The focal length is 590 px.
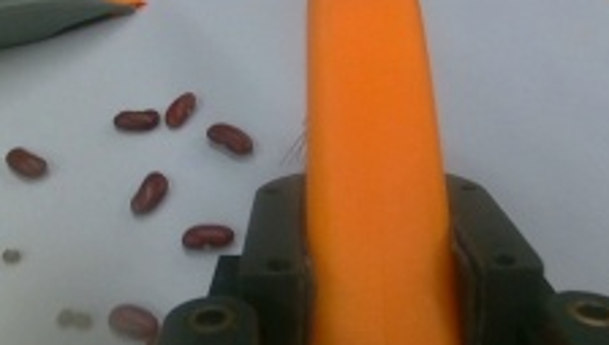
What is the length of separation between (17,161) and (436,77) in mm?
155

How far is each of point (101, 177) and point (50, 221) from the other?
22 millimetres

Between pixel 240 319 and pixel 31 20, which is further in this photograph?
pixel 31 20

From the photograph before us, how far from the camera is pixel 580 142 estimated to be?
0.691 ft

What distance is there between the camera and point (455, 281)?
0.262 feet

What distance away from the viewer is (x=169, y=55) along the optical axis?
23.6cm

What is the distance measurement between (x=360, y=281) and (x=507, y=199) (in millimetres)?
135

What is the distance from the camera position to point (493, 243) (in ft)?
0.259

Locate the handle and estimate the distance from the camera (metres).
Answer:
(376,161), 0.077 metres

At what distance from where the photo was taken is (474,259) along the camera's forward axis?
0.076m

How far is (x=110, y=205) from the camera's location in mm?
196

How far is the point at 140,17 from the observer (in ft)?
0.816

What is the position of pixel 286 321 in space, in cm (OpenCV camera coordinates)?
(-0.2, 1.9, 7.4)

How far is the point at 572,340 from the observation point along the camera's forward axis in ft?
0.207

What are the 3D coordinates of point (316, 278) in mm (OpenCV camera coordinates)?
(2, 14, 80)

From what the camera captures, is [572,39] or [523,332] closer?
[523,332]

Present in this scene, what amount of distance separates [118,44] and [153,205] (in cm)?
8.1

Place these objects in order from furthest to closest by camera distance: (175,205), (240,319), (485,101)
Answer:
(485,101) > (175,205) > (240,319)
